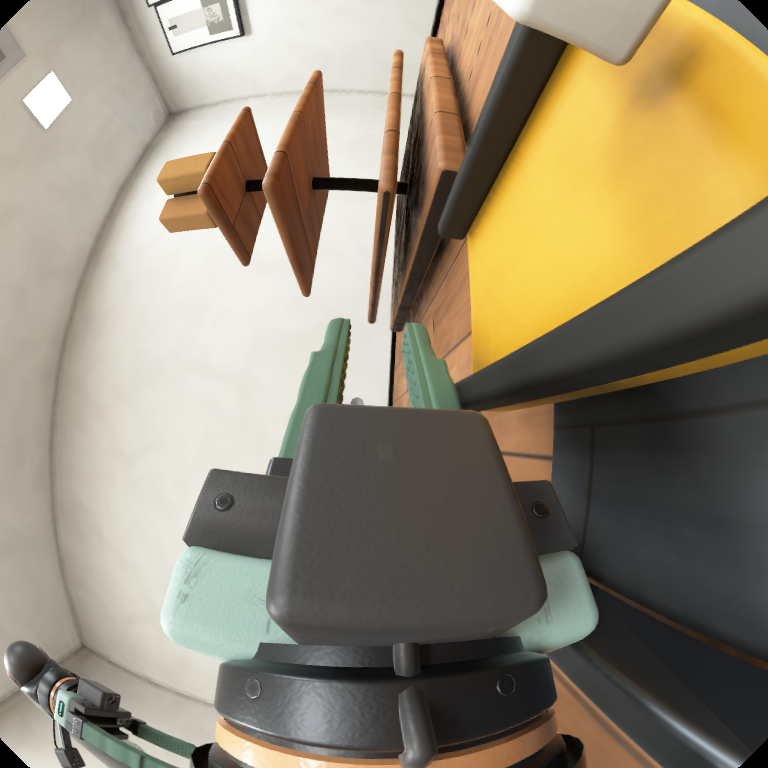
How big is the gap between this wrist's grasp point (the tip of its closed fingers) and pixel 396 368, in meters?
0.806

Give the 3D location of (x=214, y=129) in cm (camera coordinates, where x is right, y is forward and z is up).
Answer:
(-136.6, 168.5, 205.0)

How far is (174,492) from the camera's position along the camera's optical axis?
1.298 metres

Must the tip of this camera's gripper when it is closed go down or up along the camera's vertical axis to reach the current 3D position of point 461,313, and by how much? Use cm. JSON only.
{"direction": "up", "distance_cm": 4.9}

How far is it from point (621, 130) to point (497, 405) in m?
0.088

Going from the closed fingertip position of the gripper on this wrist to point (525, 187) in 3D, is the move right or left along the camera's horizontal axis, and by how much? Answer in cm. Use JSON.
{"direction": "right", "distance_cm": 5.4}

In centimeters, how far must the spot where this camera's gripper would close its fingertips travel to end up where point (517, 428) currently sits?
10.6

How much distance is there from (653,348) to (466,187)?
12.2 cm

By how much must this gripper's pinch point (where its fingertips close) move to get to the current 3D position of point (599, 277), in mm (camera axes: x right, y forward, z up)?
(53, -109, -2)

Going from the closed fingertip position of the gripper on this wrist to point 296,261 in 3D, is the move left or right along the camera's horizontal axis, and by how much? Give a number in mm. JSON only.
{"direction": "left", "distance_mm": 151}

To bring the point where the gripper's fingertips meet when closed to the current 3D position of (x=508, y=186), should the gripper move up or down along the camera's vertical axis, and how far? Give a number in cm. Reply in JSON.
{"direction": "up", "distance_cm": 5.2}

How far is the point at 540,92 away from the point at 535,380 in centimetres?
9.8

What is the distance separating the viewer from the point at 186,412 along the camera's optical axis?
136.8 cm

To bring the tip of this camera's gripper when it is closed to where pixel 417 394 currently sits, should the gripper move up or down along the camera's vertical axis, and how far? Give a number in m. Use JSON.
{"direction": "down", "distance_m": 0.030}

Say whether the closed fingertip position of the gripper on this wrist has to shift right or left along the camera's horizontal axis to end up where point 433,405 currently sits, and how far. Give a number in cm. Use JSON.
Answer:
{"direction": "right", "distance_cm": 2.0}

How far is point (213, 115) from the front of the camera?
171.8 cm

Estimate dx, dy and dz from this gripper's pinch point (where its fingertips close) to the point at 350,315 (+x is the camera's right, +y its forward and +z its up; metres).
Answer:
(-0.160, 1.340, 0.308)

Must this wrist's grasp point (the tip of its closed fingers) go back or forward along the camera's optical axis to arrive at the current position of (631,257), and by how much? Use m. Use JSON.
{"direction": "back", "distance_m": 0.121}

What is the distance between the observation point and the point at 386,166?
0.287 meters

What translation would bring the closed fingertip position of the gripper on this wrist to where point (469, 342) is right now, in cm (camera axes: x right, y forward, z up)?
(8.6, 12.8, 1.4)
